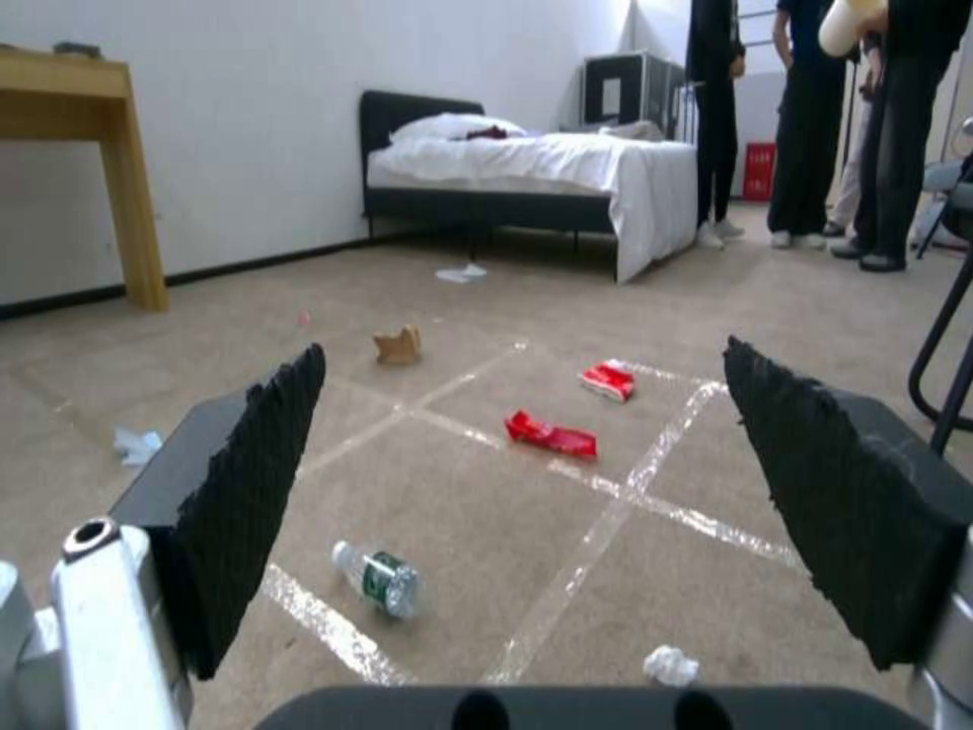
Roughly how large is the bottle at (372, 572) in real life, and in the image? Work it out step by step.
Actual size ≈ 16.3 cm
Opposite edges: (333, 546), (417, 602)
Size in pixels = √((417 − 333)² + (602 − 546)²) = 101 px
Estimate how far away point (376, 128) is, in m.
3.593
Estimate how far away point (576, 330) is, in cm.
189.0
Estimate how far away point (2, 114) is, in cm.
197.3
